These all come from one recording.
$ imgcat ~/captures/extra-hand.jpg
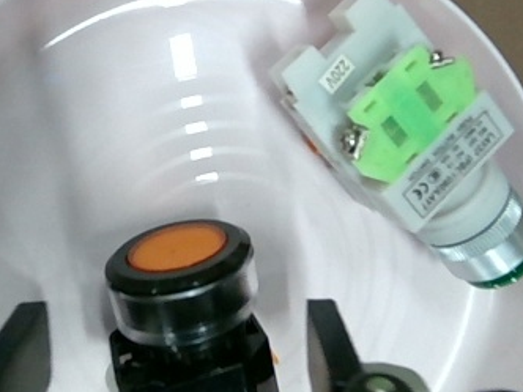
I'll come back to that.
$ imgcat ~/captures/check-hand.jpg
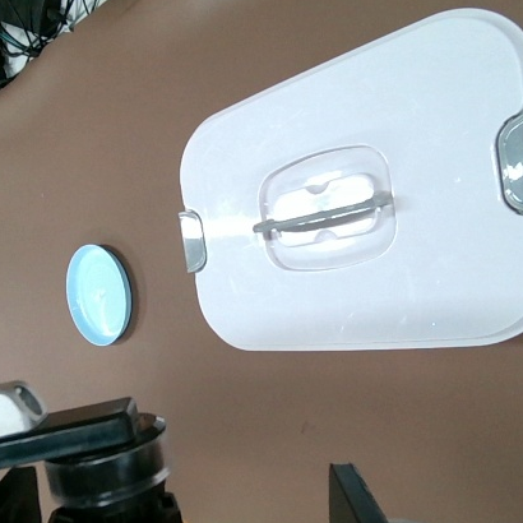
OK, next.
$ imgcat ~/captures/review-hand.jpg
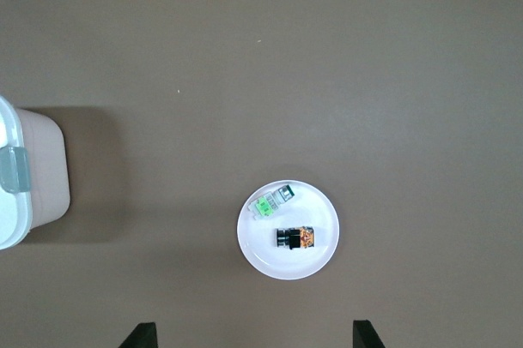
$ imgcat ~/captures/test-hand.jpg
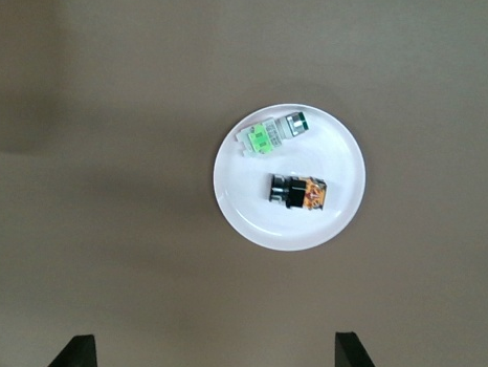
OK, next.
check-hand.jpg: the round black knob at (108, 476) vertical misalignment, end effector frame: down: 4 centimeters
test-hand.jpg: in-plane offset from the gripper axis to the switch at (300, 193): right: 8 centimeters, then up: 2 centimeters
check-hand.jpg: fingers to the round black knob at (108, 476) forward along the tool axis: 8 centimeters
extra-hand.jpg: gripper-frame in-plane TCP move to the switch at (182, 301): right: 0 centimeters, then up: 2 centimeters
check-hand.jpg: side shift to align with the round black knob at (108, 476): left: 4 centimeters
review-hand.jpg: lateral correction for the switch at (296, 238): right
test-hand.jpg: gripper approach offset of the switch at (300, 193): 33 centimeters
